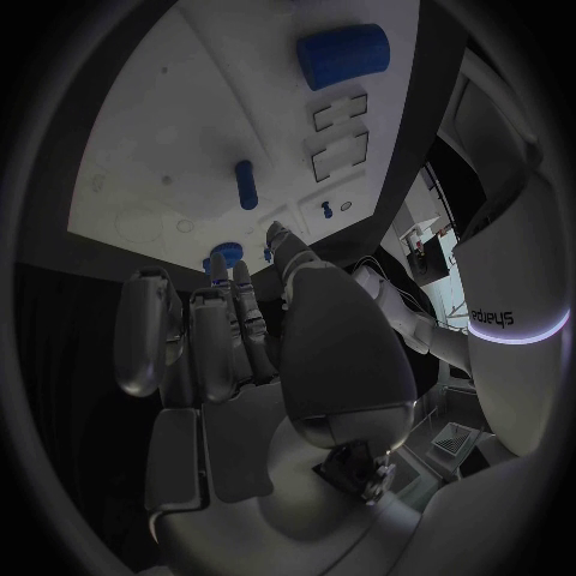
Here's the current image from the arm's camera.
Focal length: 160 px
**Along the viewing direction, how far away is the surface at 209,239? Measure in centimeters. Return JSON.**
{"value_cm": 23.4}

**I want to know how far the surface at 364,273 is from the camera. Measure in centimeters. Return JSON.**
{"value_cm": 45.3}

**For this image, is the surface at 321,149 less than 7 centimeters away from the camera? Return JSON.**
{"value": false}

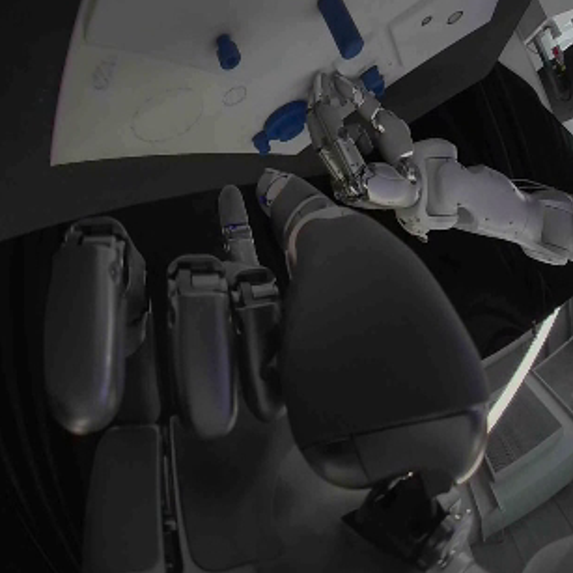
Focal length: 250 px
**Along the viewing direction, how far away is the surface at 243,75? Measure in centimeters. Return JSON.**
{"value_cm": 15.8}

**I want to know how far the surface at 271,86 is from the camera. Measure in centimeters. Return JSON.**
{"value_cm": 20.8}

**For this image, is the surface at 486,293 less than 47 centimeters away from the camera? Return JSON.**
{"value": false}

